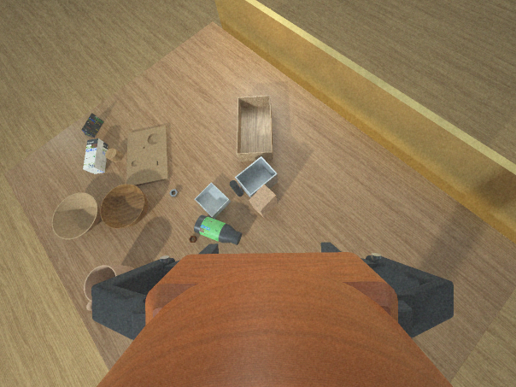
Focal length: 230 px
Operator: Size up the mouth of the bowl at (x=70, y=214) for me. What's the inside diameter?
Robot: 11.2 cm
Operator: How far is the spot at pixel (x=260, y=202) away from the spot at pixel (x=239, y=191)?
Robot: 8.8 cm
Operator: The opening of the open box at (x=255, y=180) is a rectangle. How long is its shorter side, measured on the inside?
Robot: 5.5 cm
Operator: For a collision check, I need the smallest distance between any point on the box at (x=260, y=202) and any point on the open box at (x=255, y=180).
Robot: 0.8 cm
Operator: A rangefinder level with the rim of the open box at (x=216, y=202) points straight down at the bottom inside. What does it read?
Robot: 2.1 cm
